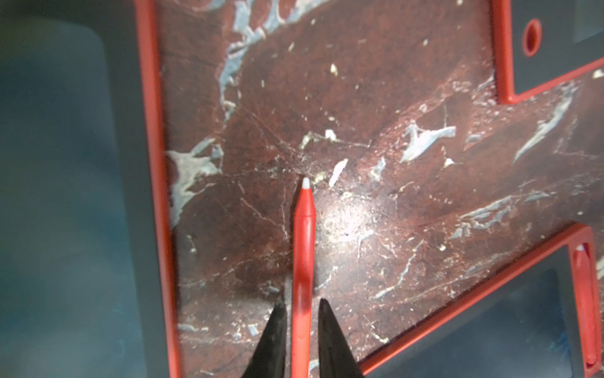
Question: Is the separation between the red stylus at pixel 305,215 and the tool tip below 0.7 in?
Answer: no

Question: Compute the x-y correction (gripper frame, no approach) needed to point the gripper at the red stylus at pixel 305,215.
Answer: 0.1 in to the right, 1.6 in up

